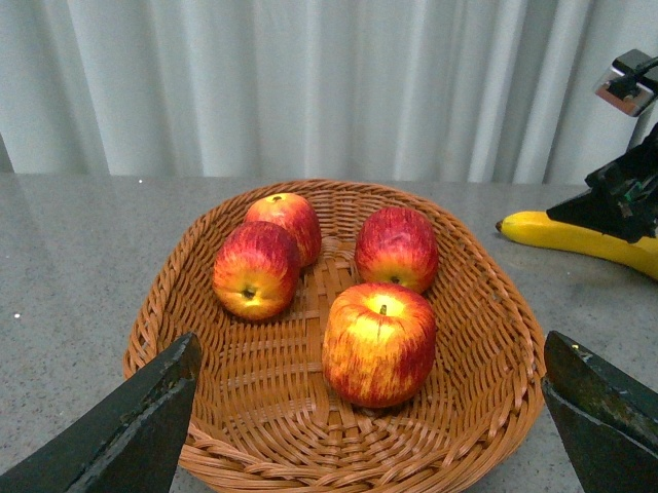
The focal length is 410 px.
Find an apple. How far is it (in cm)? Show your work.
Location: (377, 344)
Edge pixels: (375, 407), (382, 283)
Size in pixels = sqrt((382 - 375)^2 + (407 - 283)^2) = 124 px
Actual size: about 7.2 cm
Depth = focal length * actual size / size in pixels = 410 * 7.2 / 124 = 23.8 cm
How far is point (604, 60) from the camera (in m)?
0.570
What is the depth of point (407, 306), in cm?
23.9
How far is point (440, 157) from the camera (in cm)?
66.2
